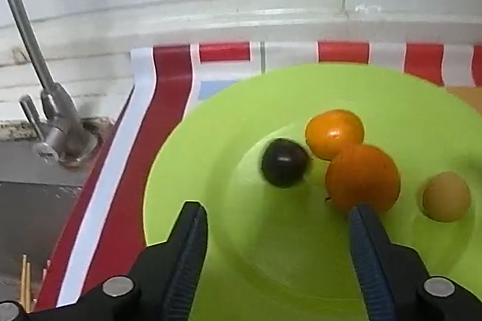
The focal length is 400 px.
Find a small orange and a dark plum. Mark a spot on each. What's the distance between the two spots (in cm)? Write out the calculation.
Small orange: pixel (333, 133), depth ~ 22.8 cm
Dark plum: pixel (285, 163), depth ~ 21.4 cm
Gap in the image plane ~ 3.2 cm
Depth gap = 22.8 - 21.4 = 1.4 cm
Distance = sqrt(gap in the image plane**2 + depth gap**2) = sqrt(3.2**2 + 1.4**2) = 3.5 cm
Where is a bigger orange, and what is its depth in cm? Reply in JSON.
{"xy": [363, 179], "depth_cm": 19.1}
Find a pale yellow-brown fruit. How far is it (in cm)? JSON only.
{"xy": [446, 197], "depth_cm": 19.2}
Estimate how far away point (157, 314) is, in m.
0.074
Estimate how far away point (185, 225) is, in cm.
10.7
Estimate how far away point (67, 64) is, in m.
0.326
